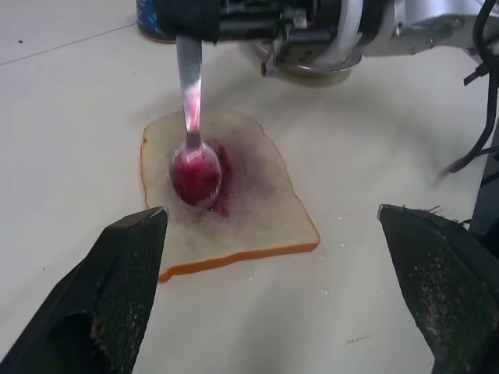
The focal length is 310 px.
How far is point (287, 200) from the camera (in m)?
0.21
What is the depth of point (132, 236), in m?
0.07
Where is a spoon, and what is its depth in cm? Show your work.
Position in the image: (195, 167)
Opposite edges: (196, 40), (196, 209)
Size in the image = 209 - 40 = 169 px
True size ≈ 9.8 cm
Depth = focal length · true size / size in the image = 310 · 9.8 / 169 = 18.0 cm
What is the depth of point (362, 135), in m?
0.30
